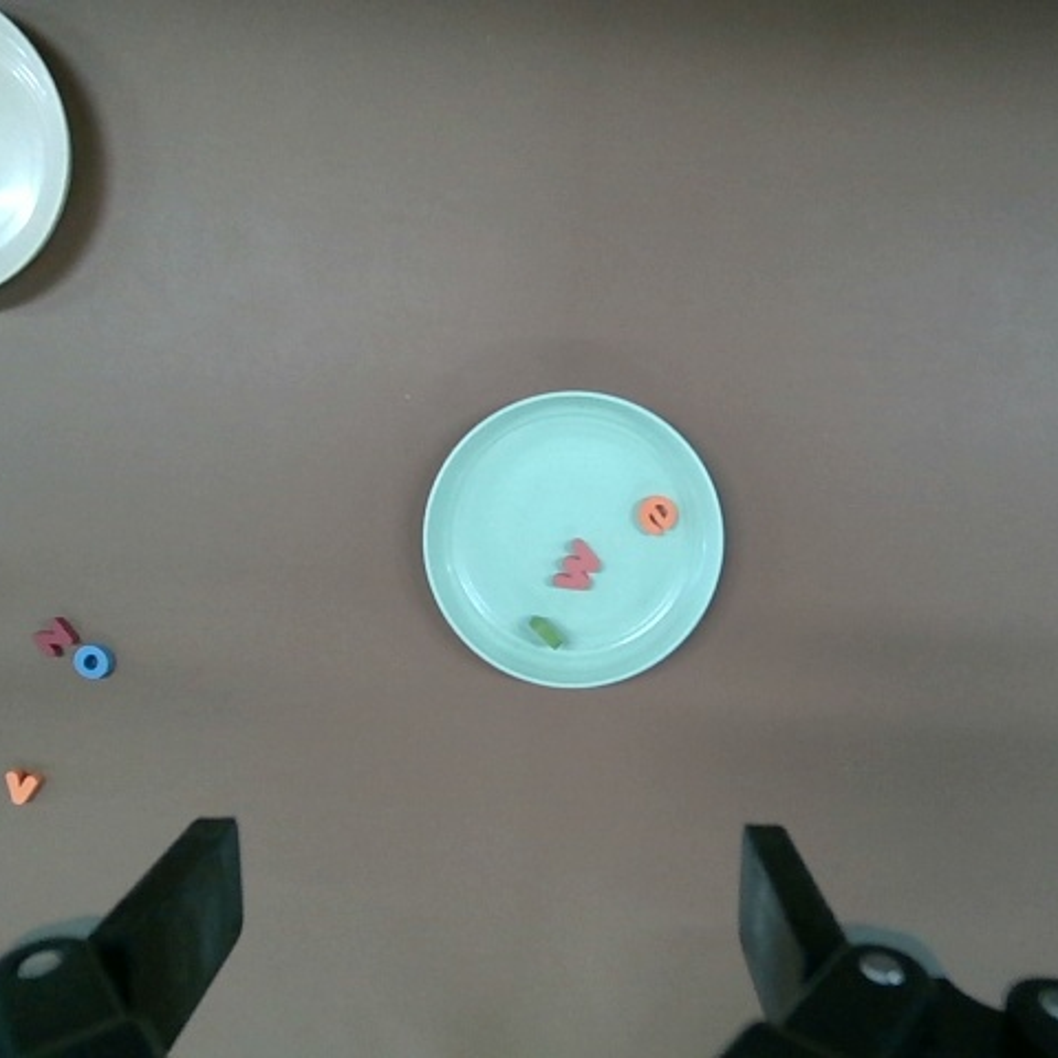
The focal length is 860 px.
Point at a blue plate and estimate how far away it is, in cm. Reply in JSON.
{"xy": [560, 468], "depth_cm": 57.8}
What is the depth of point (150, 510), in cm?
60.1
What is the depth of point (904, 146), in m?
0.545
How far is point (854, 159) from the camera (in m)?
0.548
